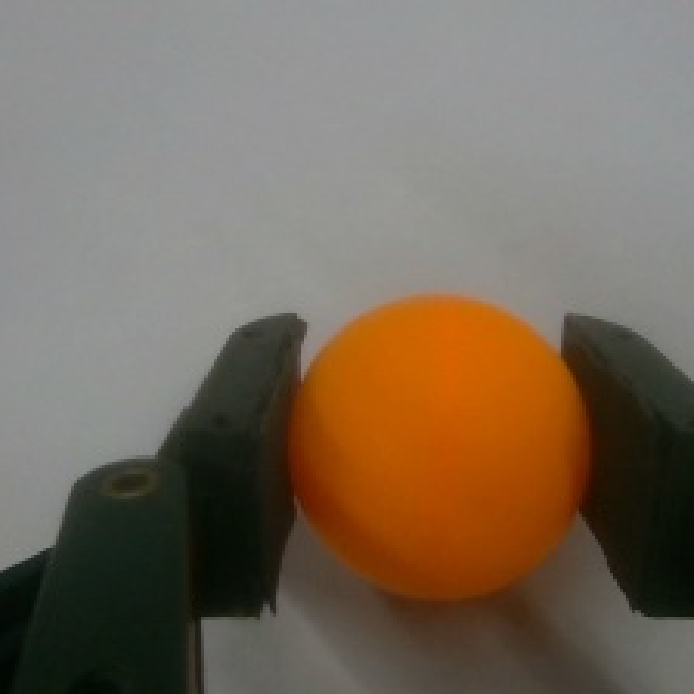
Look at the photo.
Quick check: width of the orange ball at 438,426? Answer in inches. Somewhere near 1.4 inches.
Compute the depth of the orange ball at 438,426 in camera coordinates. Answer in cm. It's 7.6 centimetres away.
